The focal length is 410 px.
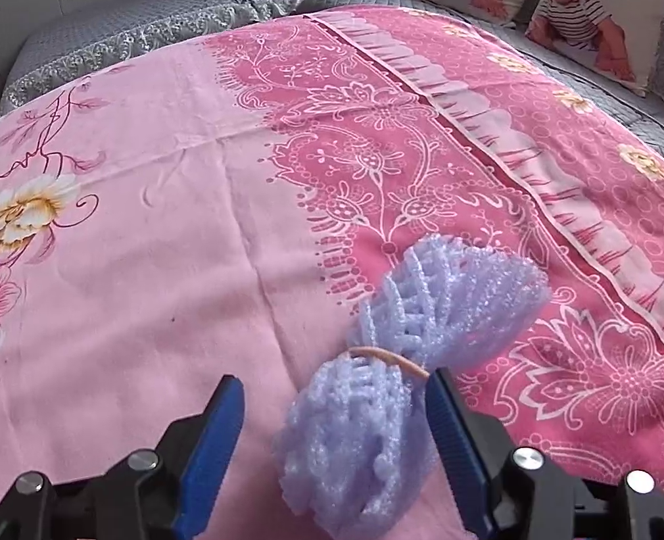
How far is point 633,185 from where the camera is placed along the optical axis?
0.227 metres

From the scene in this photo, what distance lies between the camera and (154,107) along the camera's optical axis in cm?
28.6

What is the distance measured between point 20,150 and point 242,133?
214mm

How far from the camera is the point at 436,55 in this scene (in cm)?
33.9

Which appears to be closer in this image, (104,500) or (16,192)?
(104,500)

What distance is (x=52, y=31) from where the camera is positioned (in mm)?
1115

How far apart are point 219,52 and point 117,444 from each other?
13.93 inches

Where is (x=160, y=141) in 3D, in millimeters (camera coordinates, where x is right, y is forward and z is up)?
(-120, 255, 90)

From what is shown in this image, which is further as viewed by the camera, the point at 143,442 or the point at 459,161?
the point at 459,161

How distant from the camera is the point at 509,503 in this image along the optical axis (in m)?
0.065

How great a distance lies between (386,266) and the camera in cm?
18.9

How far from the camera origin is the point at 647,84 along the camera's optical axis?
0.736 m

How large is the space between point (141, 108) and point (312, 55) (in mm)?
161

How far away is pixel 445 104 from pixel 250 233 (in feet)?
0.614

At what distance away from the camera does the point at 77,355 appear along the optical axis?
0.504 feet

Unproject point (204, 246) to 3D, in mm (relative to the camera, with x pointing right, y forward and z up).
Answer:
(-63, 194, 12)

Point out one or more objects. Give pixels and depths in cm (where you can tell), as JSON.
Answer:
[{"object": "pink flowered blanket", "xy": [123, 256], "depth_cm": 18.9}, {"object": "lilac foam fruit net", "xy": [453, 301]}]

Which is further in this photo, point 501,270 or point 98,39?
point 98,39
